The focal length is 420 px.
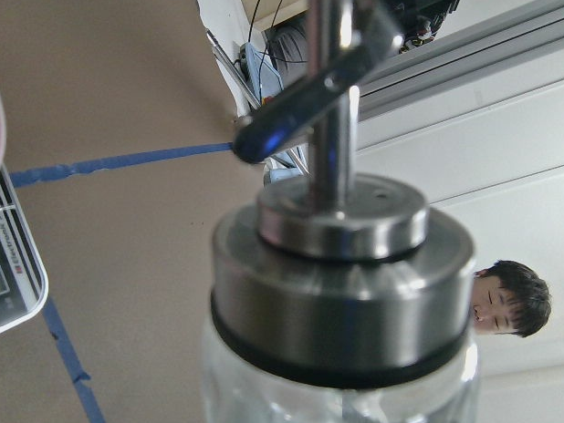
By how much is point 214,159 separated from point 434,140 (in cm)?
204.6

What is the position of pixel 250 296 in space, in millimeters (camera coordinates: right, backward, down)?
(-13, -174, 35)

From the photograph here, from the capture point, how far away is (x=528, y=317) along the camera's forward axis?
1147 millimetres

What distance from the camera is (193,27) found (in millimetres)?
571

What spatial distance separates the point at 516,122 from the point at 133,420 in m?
2.378

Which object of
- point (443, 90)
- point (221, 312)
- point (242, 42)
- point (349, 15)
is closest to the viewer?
point (349, 15)

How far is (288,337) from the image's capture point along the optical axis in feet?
0.551

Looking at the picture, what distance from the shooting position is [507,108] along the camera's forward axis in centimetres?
217.5

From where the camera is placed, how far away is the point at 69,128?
0.316m

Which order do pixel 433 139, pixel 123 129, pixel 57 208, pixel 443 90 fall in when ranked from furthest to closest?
pixel 433 139 → pixel 443 90 → pixel 123 129 → pixel 57 208

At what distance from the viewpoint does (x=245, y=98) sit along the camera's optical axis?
91.8 centimetres

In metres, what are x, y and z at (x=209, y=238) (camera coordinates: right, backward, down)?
(-0.077, -0.450, 0.029)

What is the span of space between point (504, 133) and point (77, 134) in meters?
2.326

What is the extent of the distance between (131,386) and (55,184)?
15.0 cm

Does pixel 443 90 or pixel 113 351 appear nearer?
pixel 113 351

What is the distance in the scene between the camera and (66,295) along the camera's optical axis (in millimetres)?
271

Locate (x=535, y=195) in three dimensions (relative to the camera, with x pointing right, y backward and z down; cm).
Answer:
(134.3, -222.5, -8.5)

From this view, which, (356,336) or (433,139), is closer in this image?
(356,336)

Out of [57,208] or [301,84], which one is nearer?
[301,84]

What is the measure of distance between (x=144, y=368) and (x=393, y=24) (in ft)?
0.926

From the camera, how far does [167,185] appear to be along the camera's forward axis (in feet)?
1.340

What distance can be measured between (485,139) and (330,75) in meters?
2.361

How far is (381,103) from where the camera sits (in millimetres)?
532
